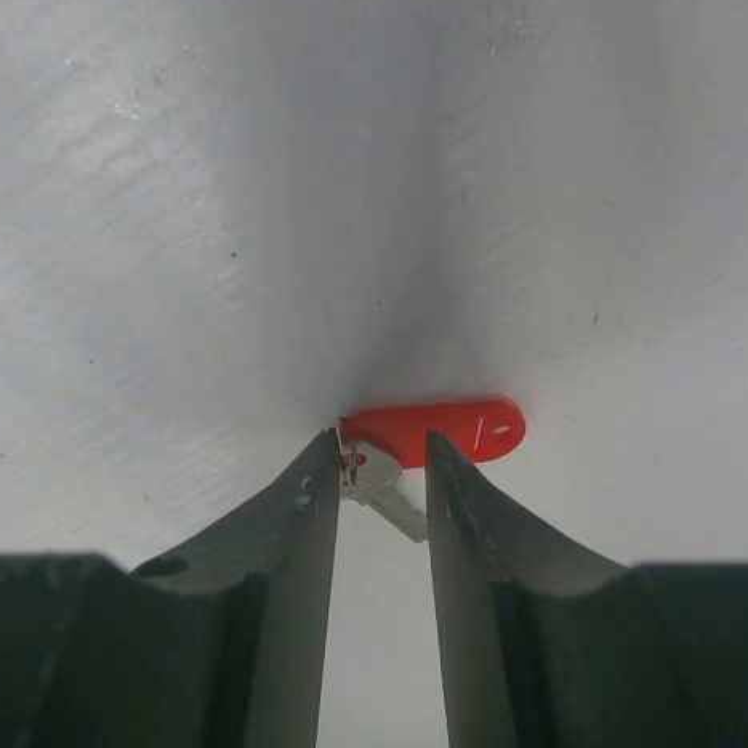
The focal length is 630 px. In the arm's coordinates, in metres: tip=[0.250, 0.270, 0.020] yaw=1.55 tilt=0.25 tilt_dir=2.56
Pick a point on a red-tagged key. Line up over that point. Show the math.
Red-tagged key: at (489, 426)
Spot straight below the gripper: (377, 431)
Gap right in the image ≈ 0.028 m
Gap up in the image ≈ -0.001 m
Image right, in the arm's axes = (cos(yaw), sin(yaw)) = (cos(1.55), sin(1.55)) = (0.021, 1.000)
Image up, in the arm's axes = (-sin(yaw), cos(yaw)) = (-1.000, 0.021)
Move = gap right × image right + gap up × image up = 0.028 × (0.021, 1.000) + (-0.001) × (-1.000, 0.021) = (0.002, 0.028) m
New position = tip + move = (0.250, 0.270) + (0.002, 0.028) = (0.252, 0.298) m
Length of the move = √(0.002² + 0.028²) = 0.028 m
Lined up to begin with (within 0.02 m)? 0.028 ≥ 0.02, so no
